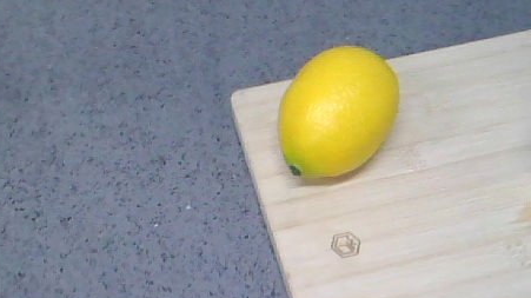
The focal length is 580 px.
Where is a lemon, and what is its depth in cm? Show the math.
Position in the image: (338, 106)
Edges: (339, 46), (339, 174)
Size in pixels = 174 - 46 = 128 px
Actual size: about 7.4 cm
Depth = focal length * actual size / size in pixels = 580 * 7.4 / 128 = 33.5 cm
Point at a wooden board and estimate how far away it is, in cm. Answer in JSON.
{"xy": [464, 265], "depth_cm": 33.7}
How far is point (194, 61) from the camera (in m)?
0.452
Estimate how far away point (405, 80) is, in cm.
41.1
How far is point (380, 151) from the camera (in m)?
0.379
